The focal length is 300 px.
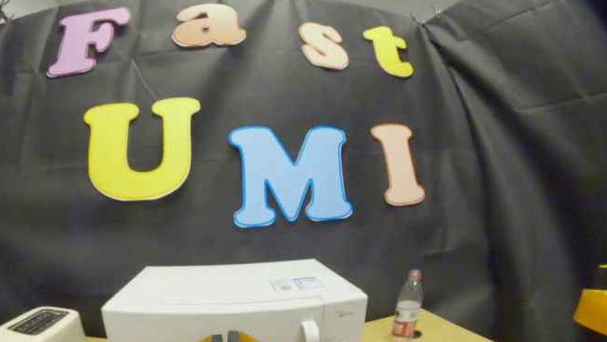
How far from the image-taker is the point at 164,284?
0.505 meters

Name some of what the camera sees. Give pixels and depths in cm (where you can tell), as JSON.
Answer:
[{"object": "white microwave", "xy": [217, 311], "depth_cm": 39.3}, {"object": "white toaster", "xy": [32, 338], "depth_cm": 28.1}, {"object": "clear bottle", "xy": [407, 303]}]

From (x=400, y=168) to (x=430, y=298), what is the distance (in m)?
0.564

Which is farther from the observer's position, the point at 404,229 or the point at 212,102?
the point at 404,229

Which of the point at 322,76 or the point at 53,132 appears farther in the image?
the point at 322,76

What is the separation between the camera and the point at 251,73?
963 millimetres

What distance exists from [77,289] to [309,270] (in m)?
0.666

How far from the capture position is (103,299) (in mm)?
624

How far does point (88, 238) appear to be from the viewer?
64.1cm

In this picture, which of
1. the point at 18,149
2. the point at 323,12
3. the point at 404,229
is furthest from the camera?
the point at 323,12

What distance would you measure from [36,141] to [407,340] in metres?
1.292

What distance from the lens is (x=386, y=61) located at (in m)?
1.202

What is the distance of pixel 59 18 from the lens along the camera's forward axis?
0.751 m

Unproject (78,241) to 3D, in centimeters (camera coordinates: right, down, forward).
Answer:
(-62.1, 21.9, 62.6)

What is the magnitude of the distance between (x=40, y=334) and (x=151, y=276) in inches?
11.78

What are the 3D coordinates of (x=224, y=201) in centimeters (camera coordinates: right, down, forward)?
(-22.7, 10.1, 82.0)

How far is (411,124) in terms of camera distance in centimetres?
113.2

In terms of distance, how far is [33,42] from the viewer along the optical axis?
2.235 feet
